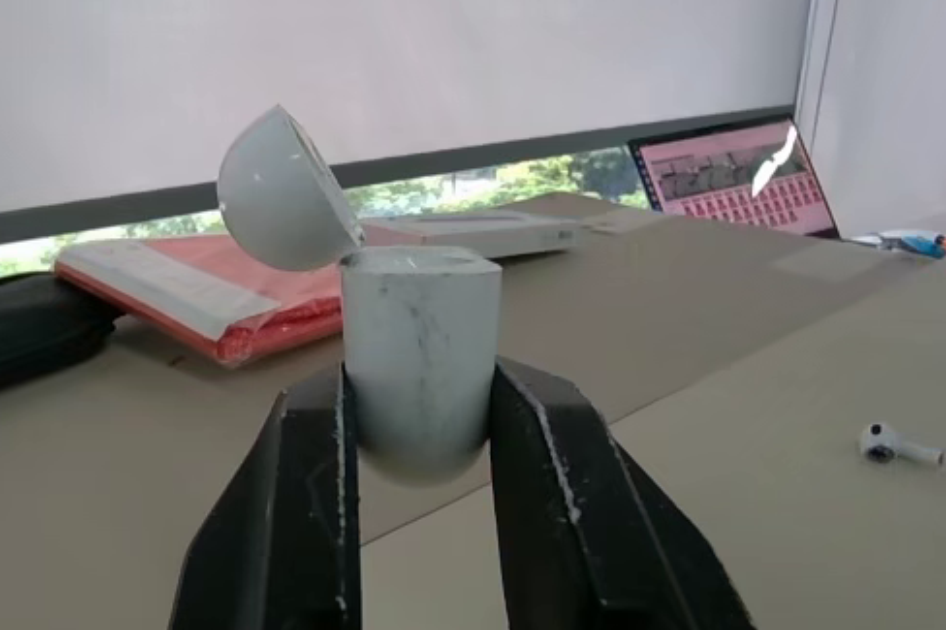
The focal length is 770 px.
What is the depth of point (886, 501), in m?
0.29
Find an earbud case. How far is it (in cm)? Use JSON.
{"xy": [415, 342], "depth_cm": 9.1}
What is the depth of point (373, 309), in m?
0.09
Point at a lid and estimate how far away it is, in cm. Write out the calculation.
Position in the image: (287, 190)
Edges: (239, 138), (322, 266)
Size in pixels = sqrt((322 - 239)^2 + (266 - 138)^2) = 153 px
Actual size ≈ 2.0 cm
Distance from the camera = focal length * actual size / size in pixels = 770 * 2.0 / 153 = 10.1 cm
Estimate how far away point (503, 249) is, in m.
0.55
